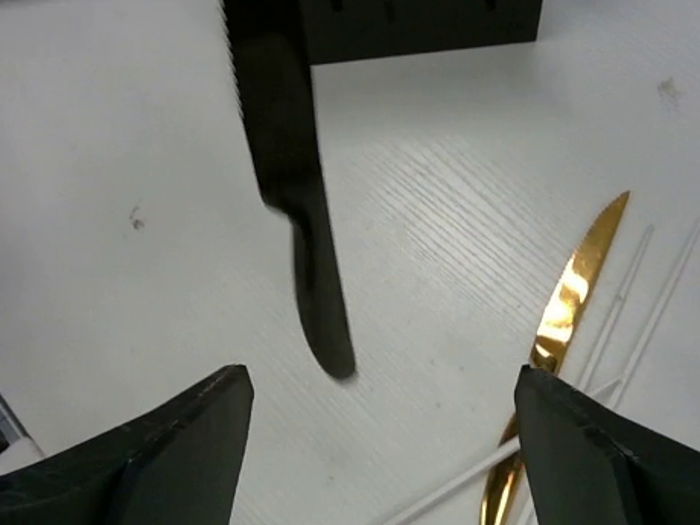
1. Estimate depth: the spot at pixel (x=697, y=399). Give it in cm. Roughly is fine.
31 cm.
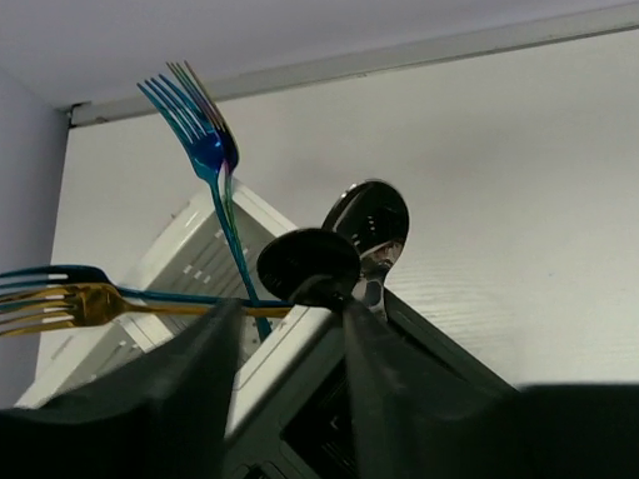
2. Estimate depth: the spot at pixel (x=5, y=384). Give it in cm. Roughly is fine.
42 cm.
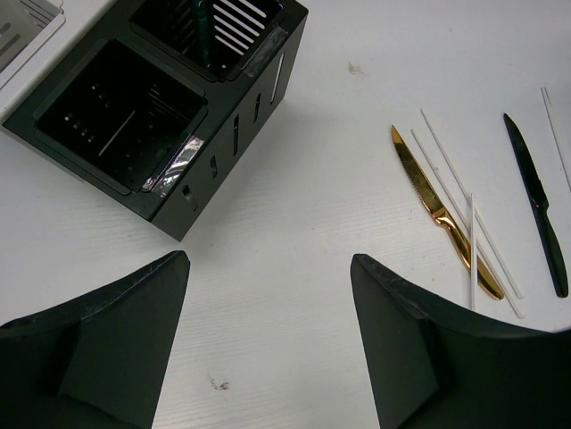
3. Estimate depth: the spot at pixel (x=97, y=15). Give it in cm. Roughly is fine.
22 cm.
